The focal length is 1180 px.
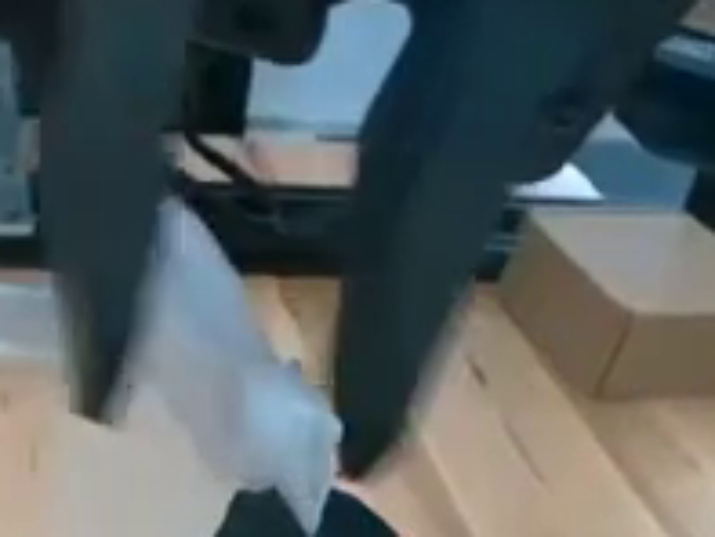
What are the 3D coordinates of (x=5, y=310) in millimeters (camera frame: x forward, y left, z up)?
(546, 169, -20)

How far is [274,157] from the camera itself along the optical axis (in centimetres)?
75.6

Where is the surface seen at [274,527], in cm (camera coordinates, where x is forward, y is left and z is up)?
(9.4, 0.7, -2.1)

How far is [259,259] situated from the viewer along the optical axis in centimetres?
63.6

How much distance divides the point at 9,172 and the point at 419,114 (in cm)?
54.2

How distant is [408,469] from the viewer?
1.684ft

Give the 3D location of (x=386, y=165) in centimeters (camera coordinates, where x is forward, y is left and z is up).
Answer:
(13.2, -0.3, 1.1)

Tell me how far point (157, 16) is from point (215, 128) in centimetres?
69.2

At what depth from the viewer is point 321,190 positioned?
0.696 metres

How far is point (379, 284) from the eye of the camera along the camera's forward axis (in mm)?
122

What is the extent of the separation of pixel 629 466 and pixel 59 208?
47.1 centimetres

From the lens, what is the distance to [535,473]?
531mm

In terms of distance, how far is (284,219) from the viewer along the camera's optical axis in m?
0.657

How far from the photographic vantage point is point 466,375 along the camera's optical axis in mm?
591

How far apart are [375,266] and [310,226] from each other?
52.8 cm

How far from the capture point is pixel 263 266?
637mm

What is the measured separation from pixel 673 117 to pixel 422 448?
0.353m
